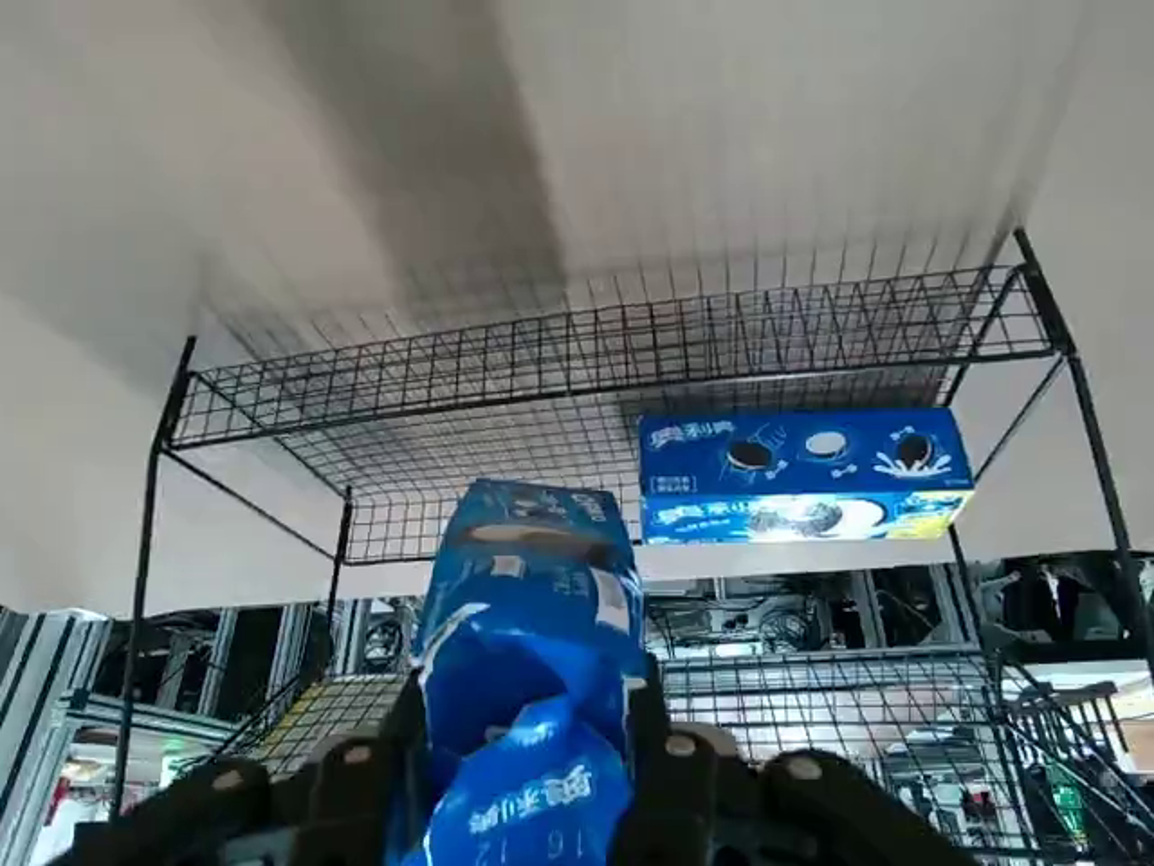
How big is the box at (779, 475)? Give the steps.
True size ≈ 17.0 cm
Edge pixels: (640, 478), (969, 473)
Size in the image = √((969 − 640)² + (478 − 473)²) = 329 px
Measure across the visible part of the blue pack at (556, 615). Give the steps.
True size ≈ 5.0 cm
Edge pixels: (419, 633), (641, 605)
Size in the image = √((641 − 419)² + (633 − 605)²) = 224 px
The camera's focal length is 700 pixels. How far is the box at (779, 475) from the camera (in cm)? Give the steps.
Depth = focal length × true size ÷ size in the image = 700 × 17.0 ÷ 329 = 36.2 cm
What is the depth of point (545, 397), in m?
0.30
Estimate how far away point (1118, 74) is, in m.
0.23
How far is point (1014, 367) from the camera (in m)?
0.37
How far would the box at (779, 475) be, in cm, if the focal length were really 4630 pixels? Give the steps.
Depth = focal length × true size ÷ size in the image = 4630 × 17.0 ÷ 329 = 239.2 cm
